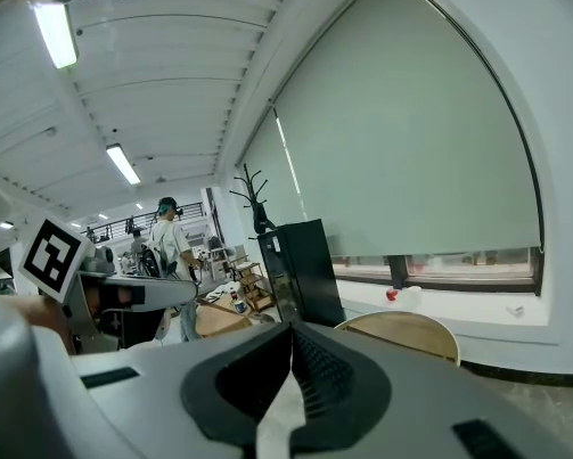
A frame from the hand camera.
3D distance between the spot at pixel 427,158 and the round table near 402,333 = 956 mm
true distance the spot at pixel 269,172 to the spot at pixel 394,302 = 2019 mm
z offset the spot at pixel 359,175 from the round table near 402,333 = 437 mm
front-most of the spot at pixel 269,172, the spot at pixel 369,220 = The spot at pixel 369,220
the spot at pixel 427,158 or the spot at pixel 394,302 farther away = The spot at pixel 394,302
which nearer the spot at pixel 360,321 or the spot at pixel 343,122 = The spot at pixel 360,321
